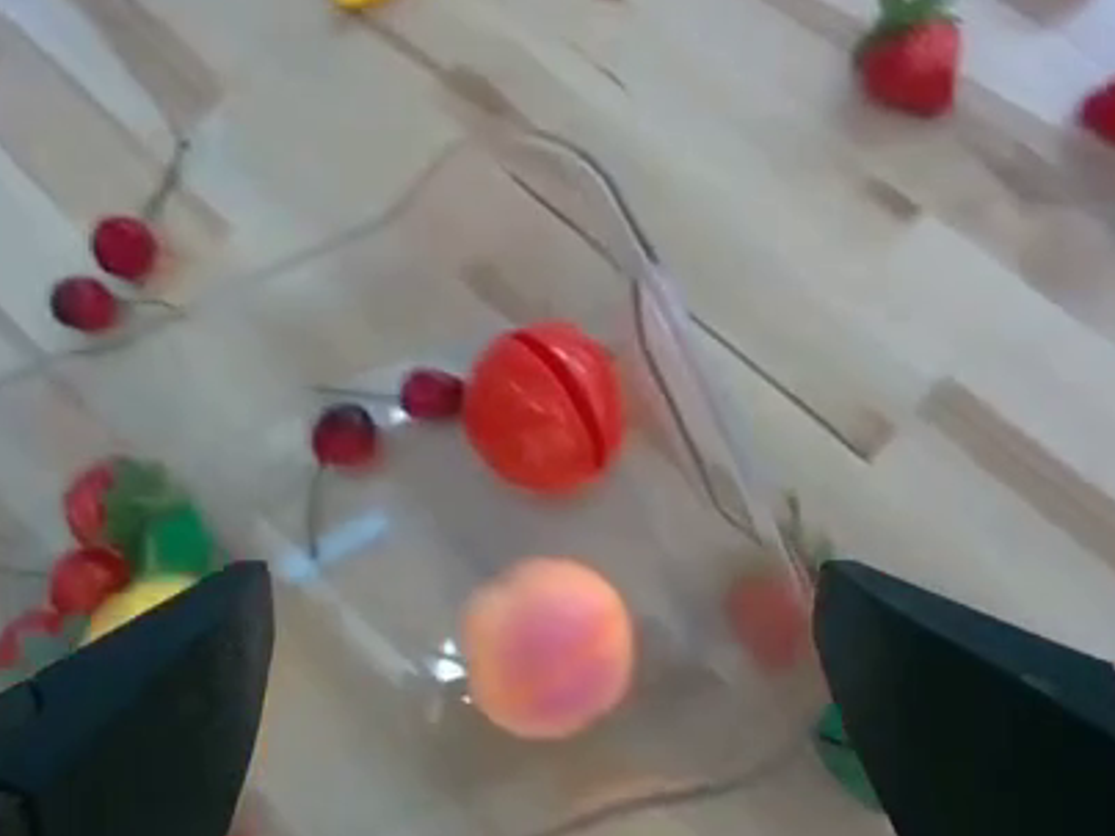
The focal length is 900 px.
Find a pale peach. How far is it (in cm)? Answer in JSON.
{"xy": [547, 616], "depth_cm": 26.2}
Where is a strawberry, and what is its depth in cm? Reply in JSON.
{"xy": [909, 51], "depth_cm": 31.3}
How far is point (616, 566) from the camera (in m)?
0.308
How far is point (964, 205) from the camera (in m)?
0.324
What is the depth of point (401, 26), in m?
0.369
